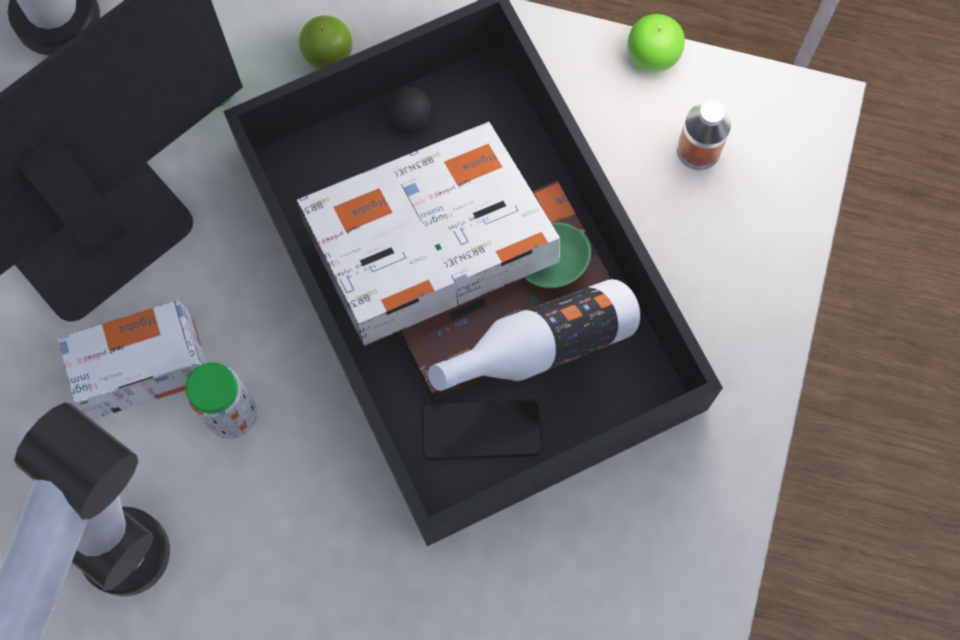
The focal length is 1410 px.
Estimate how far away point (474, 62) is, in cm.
195.2
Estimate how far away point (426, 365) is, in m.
1.775
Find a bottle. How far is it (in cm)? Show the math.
Location: (703, 135)
Endpoints: (682, 127), (725, 142)
Size in the image = √((725 - 682)² + (142 - 127)²) = 46 px
Actual size ≈ 5.8 cm
Distance = focal length · actual size / size in the image = 1410 · 5.8 / 46 = 177.8 cm
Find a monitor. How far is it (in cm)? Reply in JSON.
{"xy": [105, 148], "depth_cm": 172.5}
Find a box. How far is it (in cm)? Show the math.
Location: (428, 232)
Endpoints: (328, 273), (528, 187)
Size in the image = √((528 - 328)² + (273 - 187)²) = 218 px
Actual size ≈ 27.5 cm
Distance = focal length · actual size / size in the image = 1410 · 27.5 / 218 = 177.9 cm
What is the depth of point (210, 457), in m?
1.797
